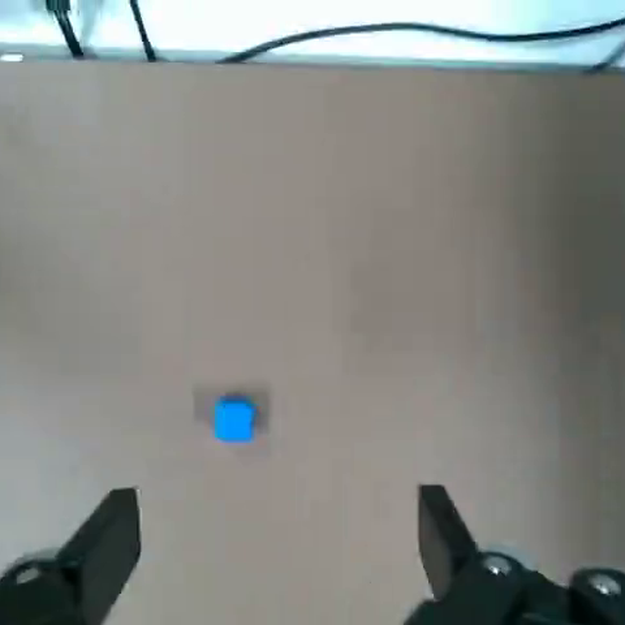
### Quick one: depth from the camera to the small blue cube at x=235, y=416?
0.304 metres.

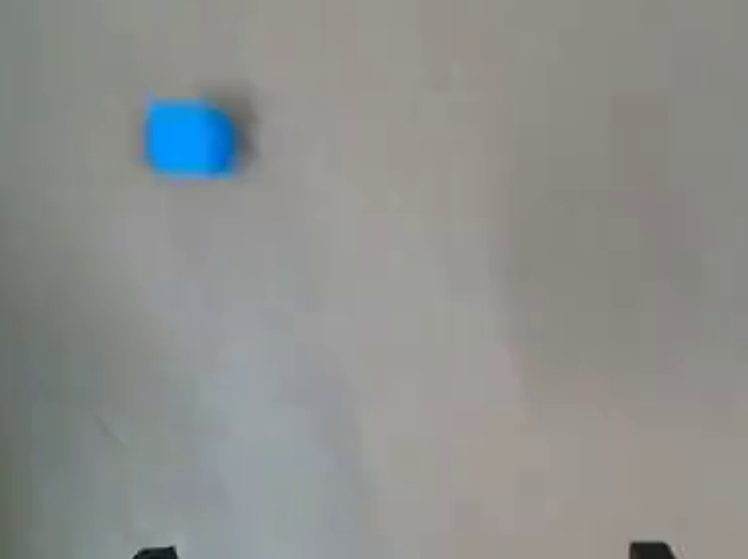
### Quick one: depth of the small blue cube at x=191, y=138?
0.238 metres.

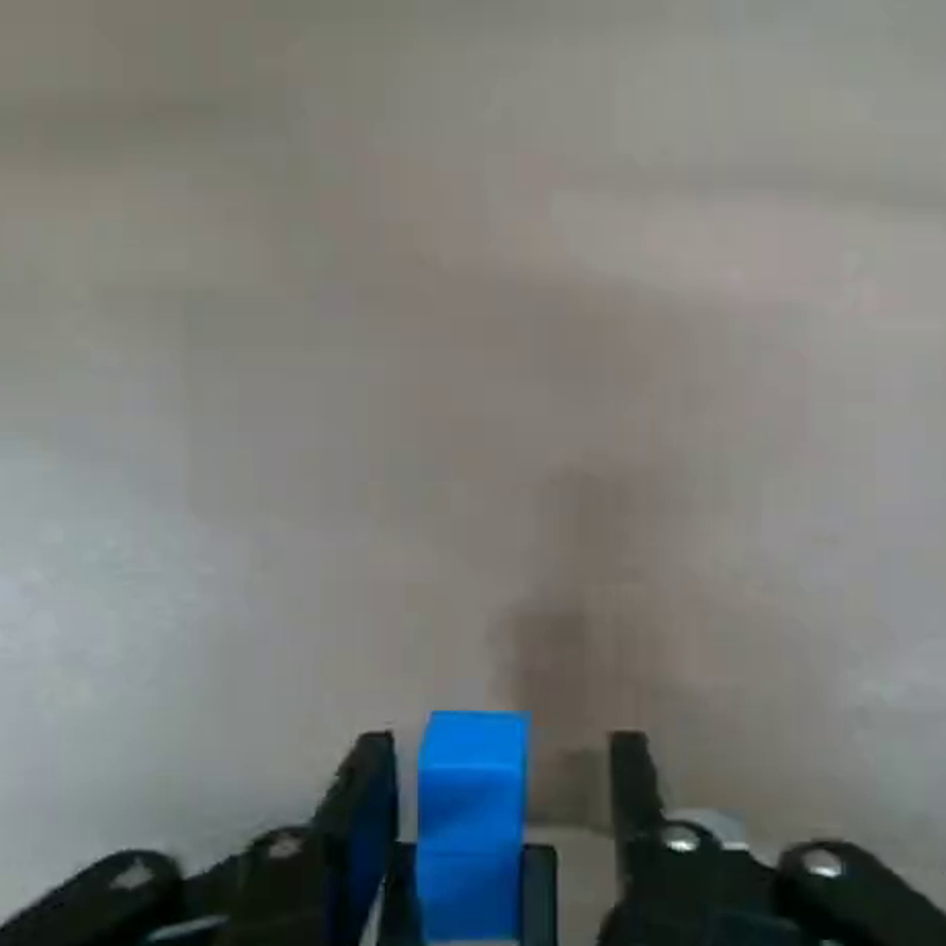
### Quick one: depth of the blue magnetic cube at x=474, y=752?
0.126 metres.

